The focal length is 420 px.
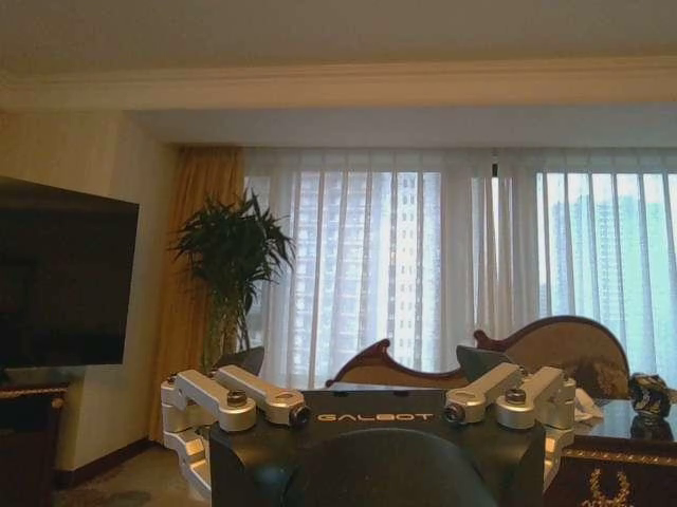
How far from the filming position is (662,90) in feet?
7.203

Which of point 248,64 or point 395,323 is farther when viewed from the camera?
point 395,323

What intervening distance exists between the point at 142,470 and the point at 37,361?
1.016 m

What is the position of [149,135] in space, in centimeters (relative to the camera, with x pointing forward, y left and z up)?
(287.7, 132.9, 85.0)

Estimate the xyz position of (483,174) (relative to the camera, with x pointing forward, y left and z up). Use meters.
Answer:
(3.173, -1.091, 0.635)

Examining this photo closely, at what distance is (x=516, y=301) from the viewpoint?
118.67 inches

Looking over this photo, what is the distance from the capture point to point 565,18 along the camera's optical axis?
1.954 m

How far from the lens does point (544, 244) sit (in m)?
3.061

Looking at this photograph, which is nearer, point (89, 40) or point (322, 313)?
point (89, 40)

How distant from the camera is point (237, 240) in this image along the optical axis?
95.10 inches

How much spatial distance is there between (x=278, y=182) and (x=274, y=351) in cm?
132.2

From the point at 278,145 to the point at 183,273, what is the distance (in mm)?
1189

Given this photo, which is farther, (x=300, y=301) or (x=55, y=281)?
(x=300, y=301)

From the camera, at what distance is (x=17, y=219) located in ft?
6.588

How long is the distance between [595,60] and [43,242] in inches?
119.65

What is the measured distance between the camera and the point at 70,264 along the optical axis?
2164mm

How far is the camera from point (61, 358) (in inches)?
83.24

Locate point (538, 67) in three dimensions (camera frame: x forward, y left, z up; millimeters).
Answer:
(2266, -1085, 1048)

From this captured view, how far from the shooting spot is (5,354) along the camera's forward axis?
193.8cm

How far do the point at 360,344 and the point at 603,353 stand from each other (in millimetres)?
1520

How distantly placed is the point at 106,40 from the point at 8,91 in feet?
3.156
